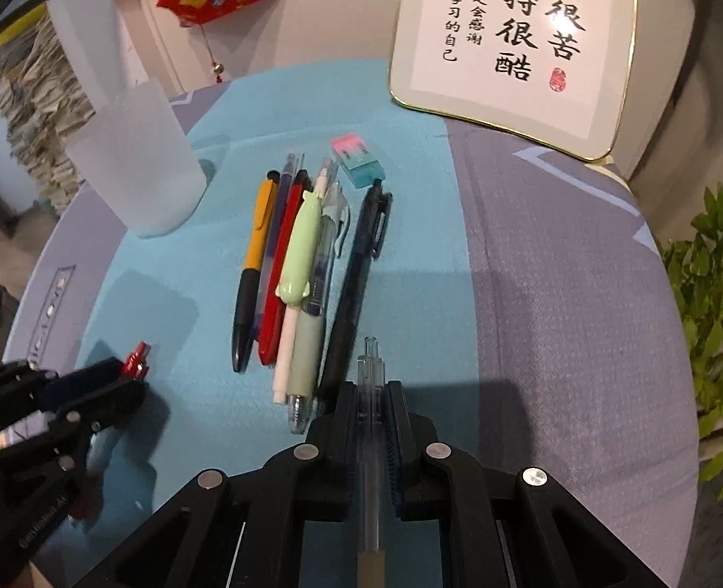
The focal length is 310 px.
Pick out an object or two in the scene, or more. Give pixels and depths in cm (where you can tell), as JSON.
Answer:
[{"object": "framed calligraphy sign", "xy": [515, 37]}, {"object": "clear pen", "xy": [370, 450]}, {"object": "eraser", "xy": [358, 160], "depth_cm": 18.5}]

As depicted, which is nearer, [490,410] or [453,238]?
[490,410]

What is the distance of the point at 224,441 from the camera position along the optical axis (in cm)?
12.0

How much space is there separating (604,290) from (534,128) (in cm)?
13.8

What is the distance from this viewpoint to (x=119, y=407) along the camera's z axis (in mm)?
113

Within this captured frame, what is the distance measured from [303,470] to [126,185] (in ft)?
0.623

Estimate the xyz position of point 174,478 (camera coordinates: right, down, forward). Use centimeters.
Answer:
(-9.0, 8.6, 11.1)

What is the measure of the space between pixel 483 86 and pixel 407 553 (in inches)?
11.45

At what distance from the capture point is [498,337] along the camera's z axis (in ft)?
0.431

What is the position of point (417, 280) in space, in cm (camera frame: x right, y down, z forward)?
(2.7, -0.6, 15.0)

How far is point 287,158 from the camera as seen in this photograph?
0.208m

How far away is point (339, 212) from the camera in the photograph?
0.560 ft

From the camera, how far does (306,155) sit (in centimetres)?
20.9

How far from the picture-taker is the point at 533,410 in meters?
0.113

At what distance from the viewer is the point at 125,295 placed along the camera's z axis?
16.8 centimetres

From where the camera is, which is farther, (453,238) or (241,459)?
(453,238)

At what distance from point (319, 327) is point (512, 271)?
9.9 cm

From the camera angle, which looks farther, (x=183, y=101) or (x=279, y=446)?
(x=183, y=101)
